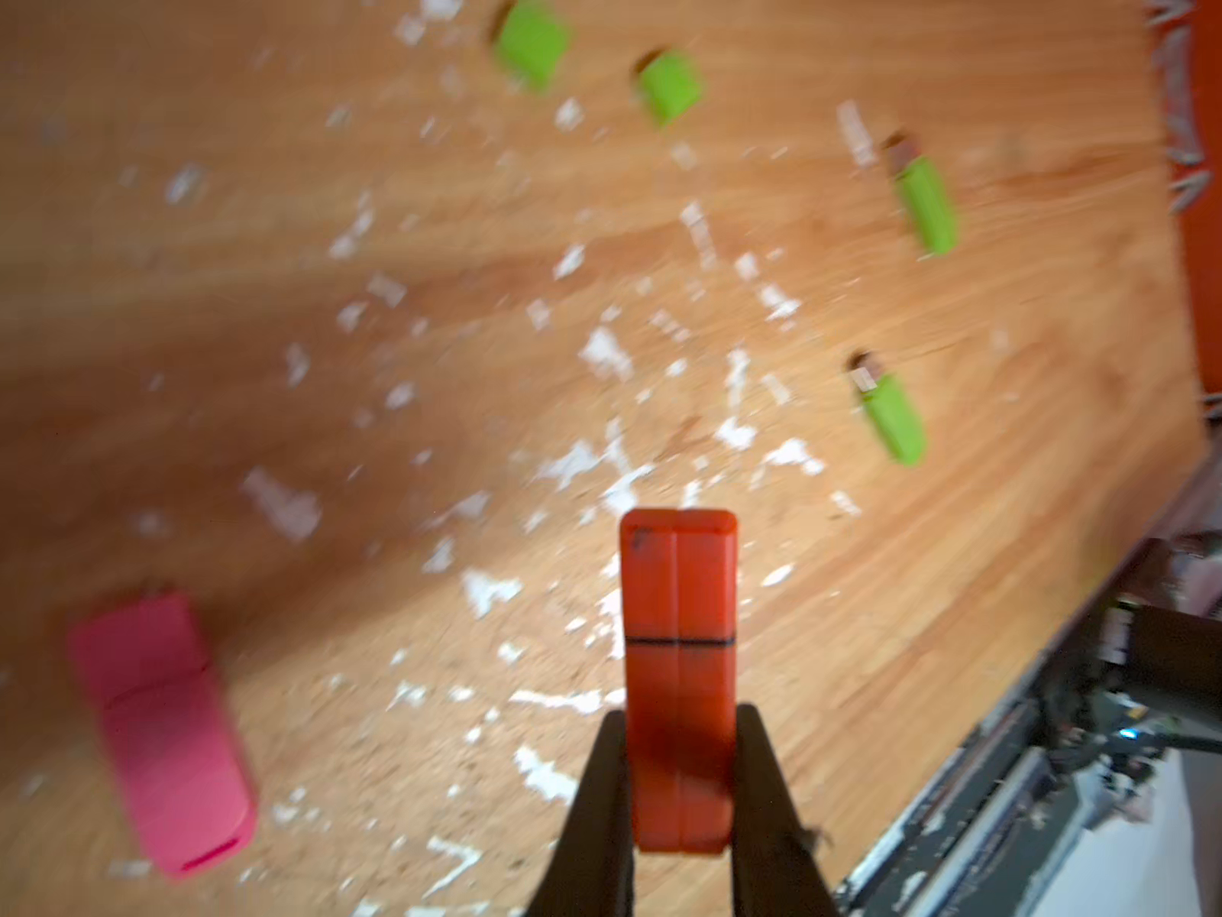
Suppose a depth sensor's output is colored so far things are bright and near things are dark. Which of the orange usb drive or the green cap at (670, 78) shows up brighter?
the green cap
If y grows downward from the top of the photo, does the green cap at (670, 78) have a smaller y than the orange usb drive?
yes
